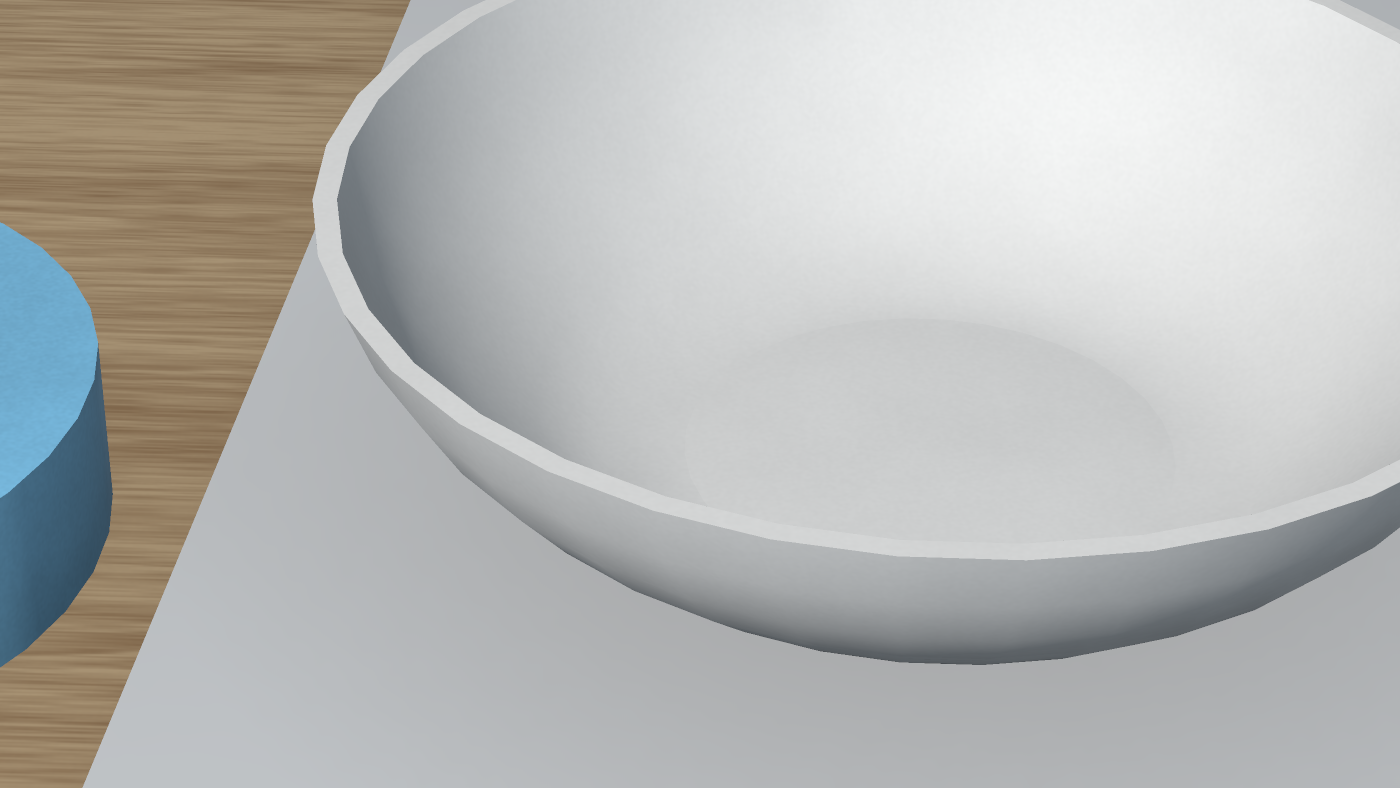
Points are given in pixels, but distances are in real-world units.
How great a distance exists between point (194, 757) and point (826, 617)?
3.08 inches

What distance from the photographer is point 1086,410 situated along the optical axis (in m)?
0.464

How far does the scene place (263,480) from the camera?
0.455 metres

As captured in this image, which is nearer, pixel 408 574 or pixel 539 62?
pixel 408 574

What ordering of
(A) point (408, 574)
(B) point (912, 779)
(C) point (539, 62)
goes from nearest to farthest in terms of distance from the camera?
(B) point (912, 779)
(A) point (408, 574)
(C) point (539, 62)

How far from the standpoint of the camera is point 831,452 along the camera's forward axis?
0.455 meters

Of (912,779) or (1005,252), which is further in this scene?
(1005,252)

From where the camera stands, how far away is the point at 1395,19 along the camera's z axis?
568 millimetres

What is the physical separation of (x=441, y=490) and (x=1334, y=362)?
4.64 inches

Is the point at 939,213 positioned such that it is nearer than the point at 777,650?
No

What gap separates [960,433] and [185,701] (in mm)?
109

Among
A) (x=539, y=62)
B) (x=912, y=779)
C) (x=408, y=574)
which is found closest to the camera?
(x=912, y=779)

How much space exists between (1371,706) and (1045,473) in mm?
56

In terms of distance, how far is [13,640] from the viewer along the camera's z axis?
43.8 centimetres

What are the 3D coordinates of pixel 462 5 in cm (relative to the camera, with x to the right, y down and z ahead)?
(-3.9, -6.3, 56.8)

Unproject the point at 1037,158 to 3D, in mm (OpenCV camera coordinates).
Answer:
(48, -33, 495)

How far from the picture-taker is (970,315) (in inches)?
19.01

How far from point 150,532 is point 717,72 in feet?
0.339

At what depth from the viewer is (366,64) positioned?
57.2 centimetres

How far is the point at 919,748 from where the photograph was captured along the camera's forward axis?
41.1 cm

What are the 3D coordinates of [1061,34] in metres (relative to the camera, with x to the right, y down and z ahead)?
(0.051, -0.051, 0.497)

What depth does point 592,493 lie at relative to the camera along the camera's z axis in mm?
380

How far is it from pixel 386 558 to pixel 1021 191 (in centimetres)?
11.2
